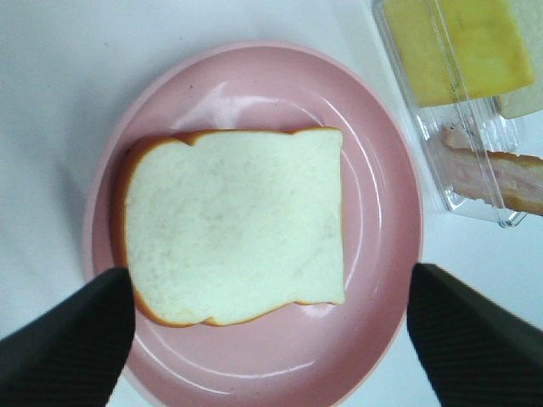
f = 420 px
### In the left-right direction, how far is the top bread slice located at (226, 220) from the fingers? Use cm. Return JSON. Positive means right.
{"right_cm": -2.0}

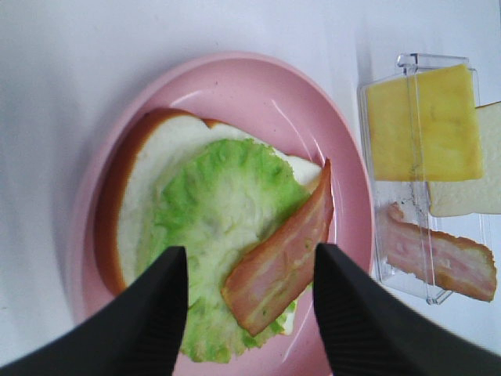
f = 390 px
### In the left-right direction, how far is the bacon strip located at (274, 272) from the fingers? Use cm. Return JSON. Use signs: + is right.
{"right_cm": 1.5}

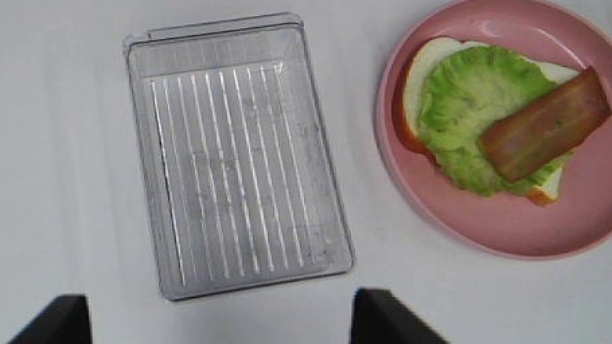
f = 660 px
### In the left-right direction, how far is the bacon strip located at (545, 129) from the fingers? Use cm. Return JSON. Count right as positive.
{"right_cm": 24.4}

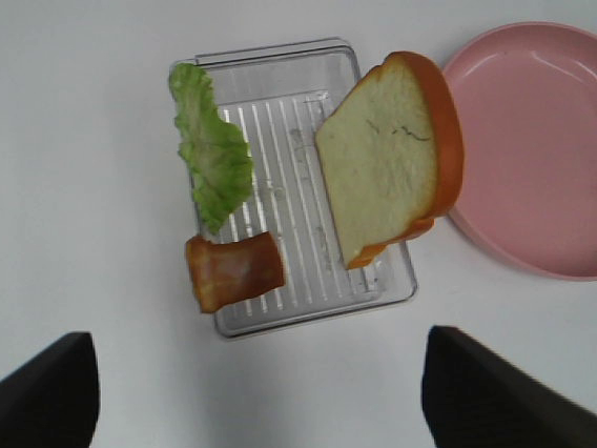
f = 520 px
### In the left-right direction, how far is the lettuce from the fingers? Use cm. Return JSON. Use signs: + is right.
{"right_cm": -3.0}

